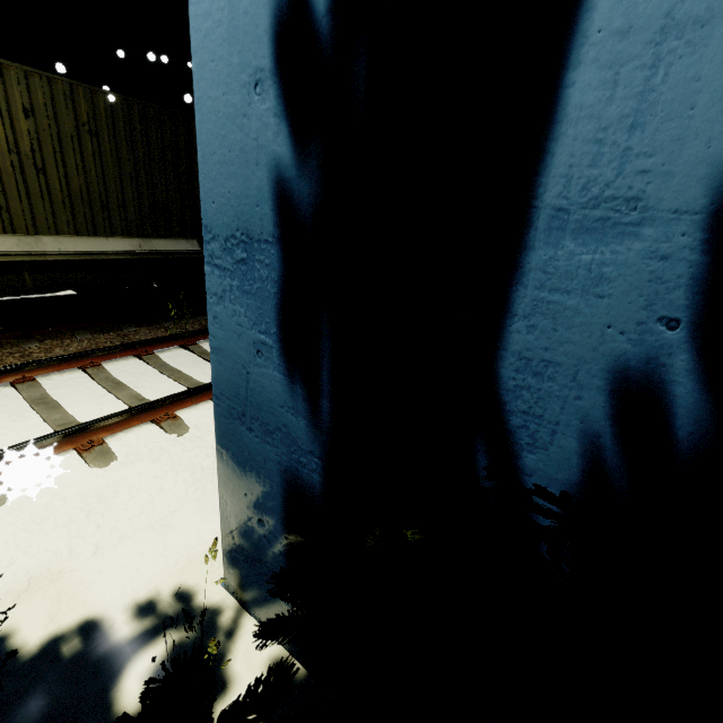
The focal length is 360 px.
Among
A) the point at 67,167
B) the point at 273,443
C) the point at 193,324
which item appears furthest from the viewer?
the point at 193,324

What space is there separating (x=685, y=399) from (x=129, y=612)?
332 centimetres

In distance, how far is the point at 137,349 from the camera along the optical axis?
5902mm

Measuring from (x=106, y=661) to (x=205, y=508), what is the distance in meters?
1.24

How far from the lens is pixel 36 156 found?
573 centimetres

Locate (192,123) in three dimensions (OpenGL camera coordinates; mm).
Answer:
(-3480, 4900, -7449)

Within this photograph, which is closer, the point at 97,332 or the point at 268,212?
the point at 268,212

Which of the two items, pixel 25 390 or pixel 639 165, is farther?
pixel 25 390

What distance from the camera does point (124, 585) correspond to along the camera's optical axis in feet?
8.53

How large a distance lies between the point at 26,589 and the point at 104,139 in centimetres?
708

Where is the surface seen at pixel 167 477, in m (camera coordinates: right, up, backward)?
(-1.89, -1.13, -3.53)

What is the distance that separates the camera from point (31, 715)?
1.91m

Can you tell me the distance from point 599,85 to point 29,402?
5932mm

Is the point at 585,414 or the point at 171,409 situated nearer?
the point at 585,414

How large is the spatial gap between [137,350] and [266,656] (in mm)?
5162

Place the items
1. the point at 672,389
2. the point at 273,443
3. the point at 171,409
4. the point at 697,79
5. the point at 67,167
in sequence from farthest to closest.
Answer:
the point at 67,167, the point at 171,409, the point at 273,443, the point at 672,389, the point at 697,79

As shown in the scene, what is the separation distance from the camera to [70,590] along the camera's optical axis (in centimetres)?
253

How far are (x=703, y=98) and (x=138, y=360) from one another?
262 inches

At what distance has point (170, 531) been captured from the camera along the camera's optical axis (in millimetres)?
3066

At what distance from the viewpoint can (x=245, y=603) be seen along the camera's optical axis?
2.50 m

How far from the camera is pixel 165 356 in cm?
611

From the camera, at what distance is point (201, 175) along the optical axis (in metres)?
1.65

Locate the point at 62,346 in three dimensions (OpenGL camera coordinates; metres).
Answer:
(-5.22, 0.27, -6.32)
